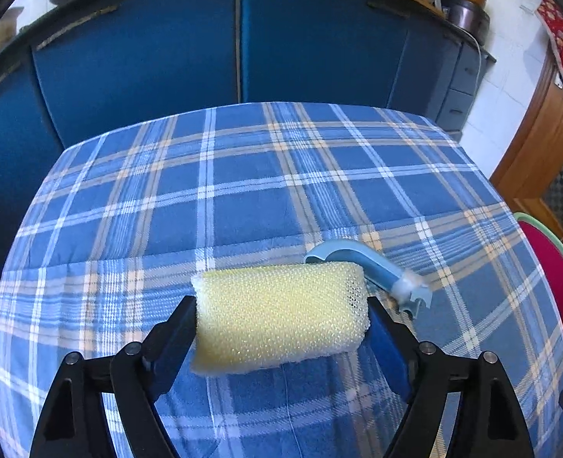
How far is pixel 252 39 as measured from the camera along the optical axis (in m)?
0.339

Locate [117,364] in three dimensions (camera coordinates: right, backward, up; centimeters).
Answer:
(-5.5, -5.5, -4.4)

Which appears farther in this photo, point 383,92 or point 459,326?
point 383,92

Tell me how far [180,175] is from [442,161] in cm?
27.0

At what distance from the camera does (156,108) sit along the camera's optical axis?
36.2 centimetres

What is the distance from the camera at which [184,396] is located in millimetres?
89

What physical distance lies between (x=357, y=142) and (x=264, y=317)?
0.196m

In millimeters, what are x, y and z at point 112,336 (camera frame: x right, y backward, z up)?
(-99, -102, -62)

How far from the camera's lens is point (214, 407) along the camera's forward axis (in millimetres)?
87

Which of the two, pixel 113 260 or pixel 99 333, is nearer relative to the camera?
pixel 99 333

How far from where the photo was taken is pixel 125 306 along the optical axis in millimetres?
115

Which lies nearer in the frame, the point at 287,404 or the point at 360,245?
the point at 287,404

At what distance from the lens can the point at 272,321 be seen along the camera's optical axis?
0.097m

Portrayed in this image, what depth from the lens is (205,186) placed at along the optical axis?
17.6 cm

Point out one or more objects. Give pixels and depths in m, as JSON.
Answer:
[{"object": "plaid tabletop", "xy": [250, 187], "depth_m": 0.175}, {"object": "yellow sponge", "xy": [281, 315], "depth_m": 0.099}]

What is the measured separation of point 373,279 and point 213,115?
240mm

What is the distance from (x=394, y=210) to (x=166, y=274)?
16.5cm

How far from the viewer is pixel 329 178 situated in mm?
185
